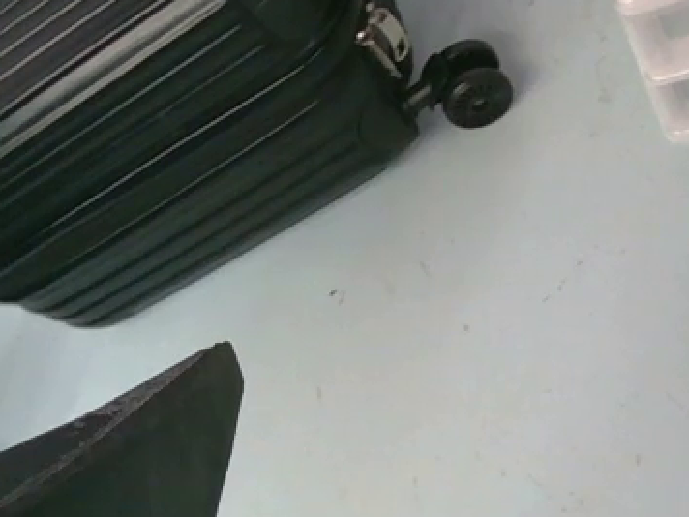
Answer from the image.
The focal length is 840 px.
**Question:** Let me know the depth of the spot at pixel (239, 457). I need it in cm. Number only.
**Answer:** 60.4

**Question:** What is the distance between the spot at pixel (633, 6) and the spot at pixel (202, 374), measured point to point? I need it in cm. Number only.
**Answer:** 36.6

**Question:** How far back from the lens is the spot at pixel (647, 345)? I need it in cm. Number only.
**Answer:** 47.9

